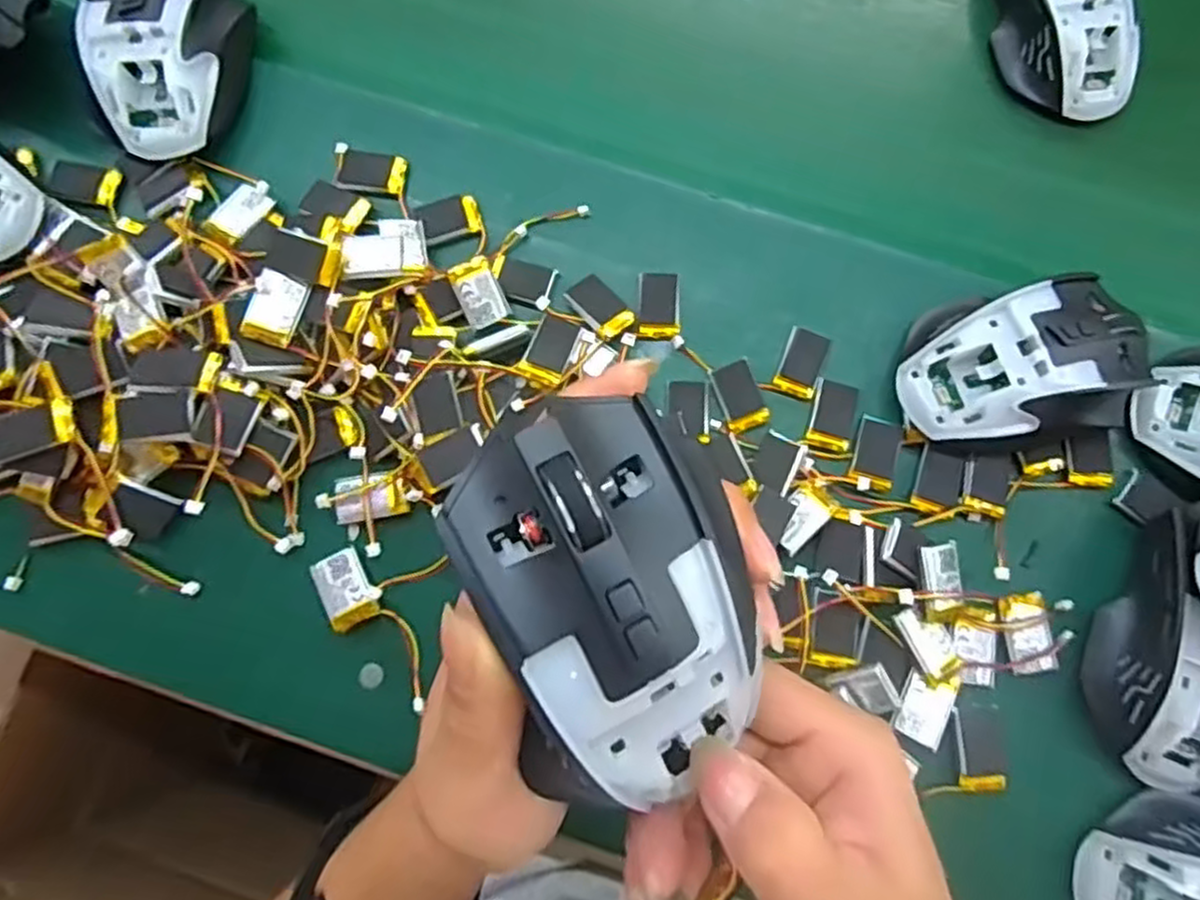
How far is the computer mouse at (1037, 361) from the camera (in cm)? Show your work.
Edge pixels: (893, 390), (1148, 337)
Actual span ≈ 11.9 cm
Span in pixels = √((1148 - 893)² + (390 - 337)²) = 260 px
Focal length ≈ 750 px
Distance = focal length × actual span / span in pixels = 750 × 11.9 / 260 = 34.3 cm
